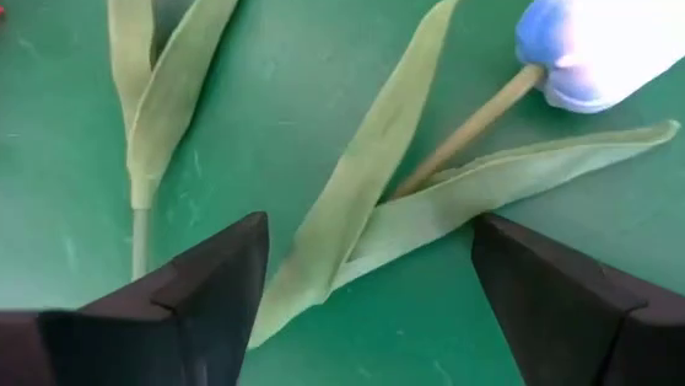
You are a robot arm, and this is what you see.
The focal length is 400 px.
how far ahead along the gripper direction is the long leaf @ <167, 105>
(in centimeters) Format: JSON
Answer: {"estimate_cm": 1.9}
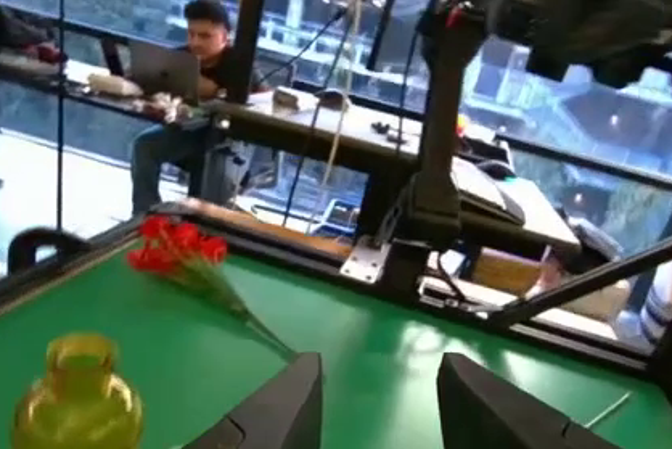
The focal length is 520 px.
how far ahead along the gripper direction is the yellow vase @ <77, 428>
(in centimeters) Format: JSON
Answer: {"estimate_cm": 12.4}
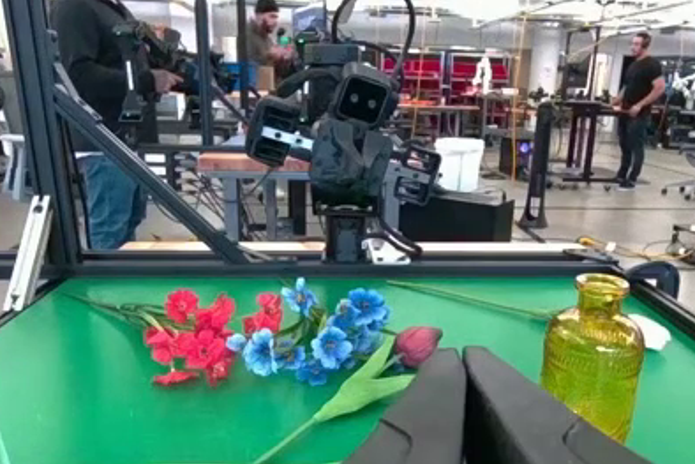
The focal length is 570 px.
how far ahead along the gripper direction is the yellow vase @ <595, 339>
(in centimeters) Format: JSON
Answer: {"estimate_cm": 23.7}
